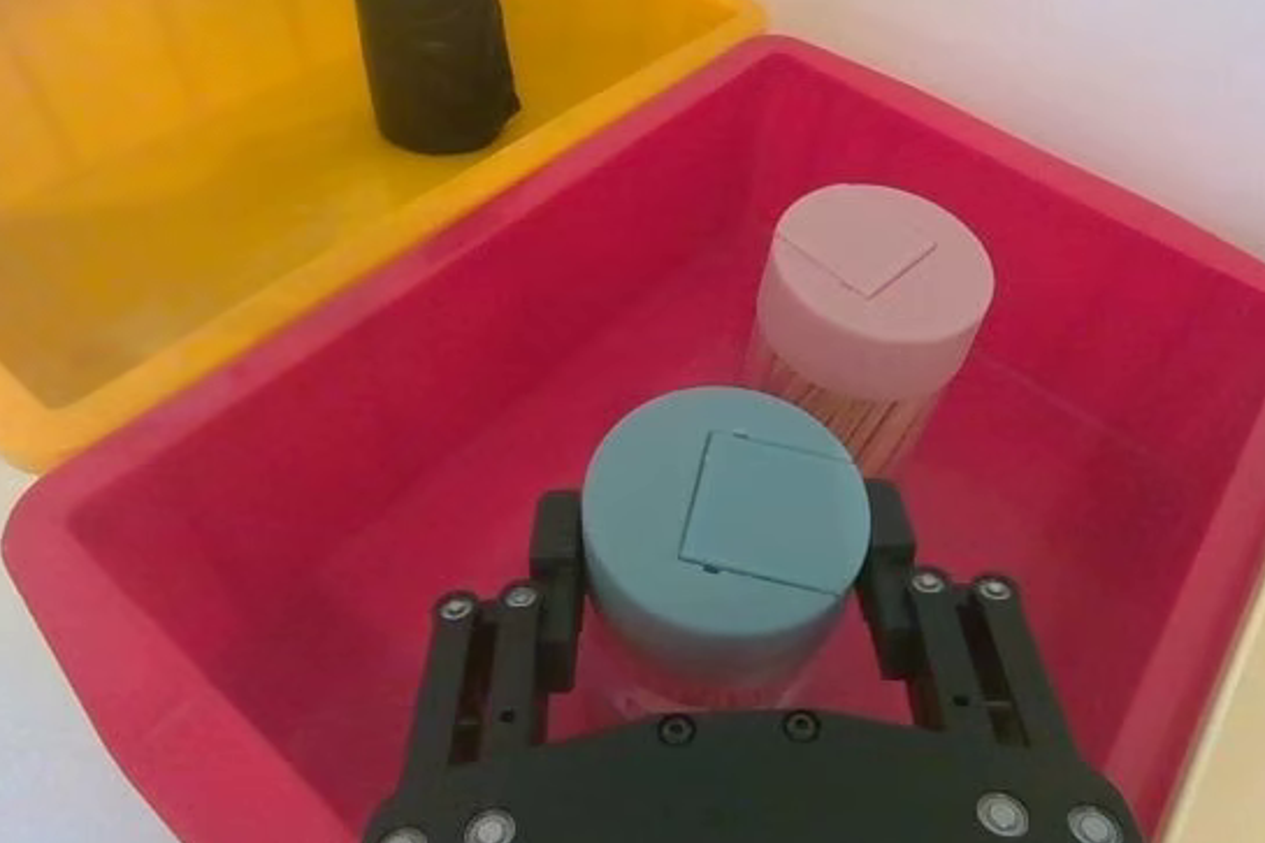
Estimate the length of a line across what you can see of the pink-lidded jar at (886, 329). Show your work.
True span ≈ 4.7 cm
Edges: (769, 257), (955, 372)
Apparent span = √((955 − 769)² + (372 − 257)²) = 219 px
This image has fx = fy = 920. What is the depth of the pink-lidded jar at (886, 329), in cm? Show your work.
Depth = focal length × true span / apparent span = 920 × 4.7 / 219 = 19.7 cm
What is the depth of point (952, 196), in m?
0.26
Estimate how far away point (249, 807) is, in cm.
13.2
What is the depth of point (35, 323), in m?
0.27
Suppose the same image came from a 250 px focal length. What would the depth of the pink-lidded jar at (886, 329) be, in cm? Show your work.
Depth = focal length × true span / apparent span = 250 × 4.7 / 219 = 5.4 cm
